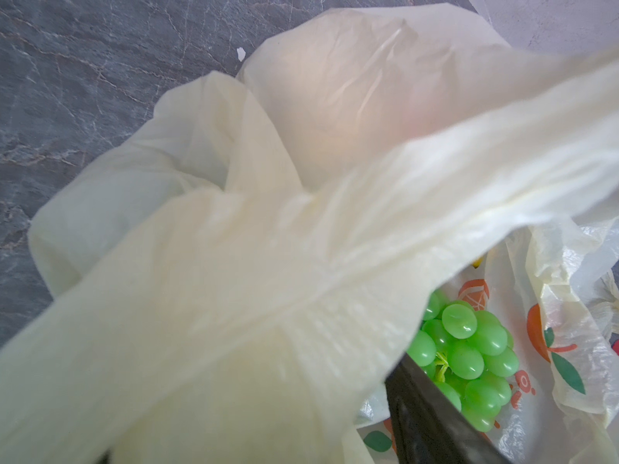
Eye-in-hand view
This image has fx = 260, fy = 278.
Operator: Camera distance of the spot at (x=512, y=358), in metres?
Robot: 0.176 metres
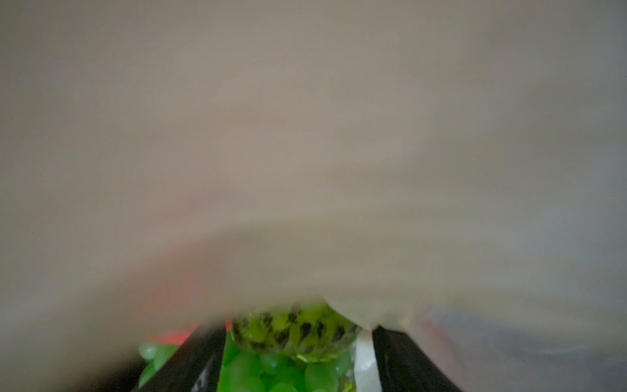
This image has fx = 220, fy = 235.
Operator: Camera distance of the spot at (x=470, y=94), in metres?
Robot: 0.157 metres
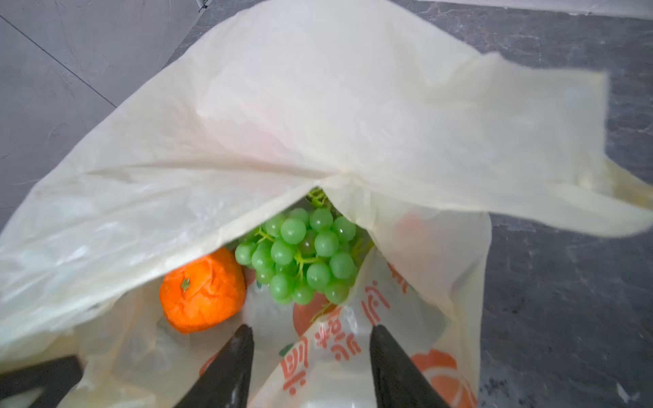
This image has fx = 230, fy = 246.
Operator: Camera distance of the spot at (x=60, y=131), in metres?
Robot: 0.361 metres
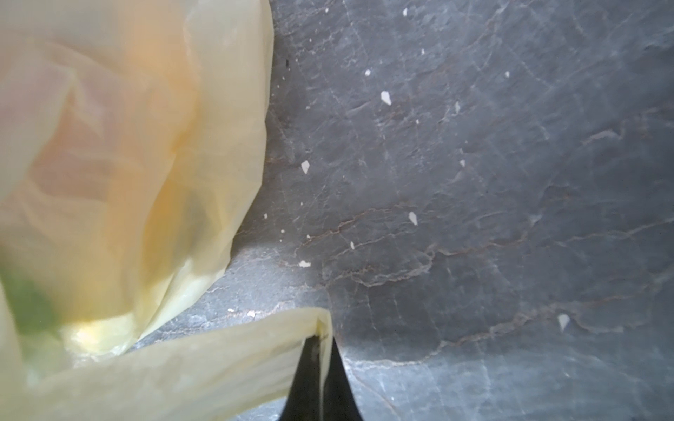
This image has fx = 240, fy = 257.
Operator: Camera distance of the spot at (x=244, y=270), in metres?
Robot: 0.128 metres
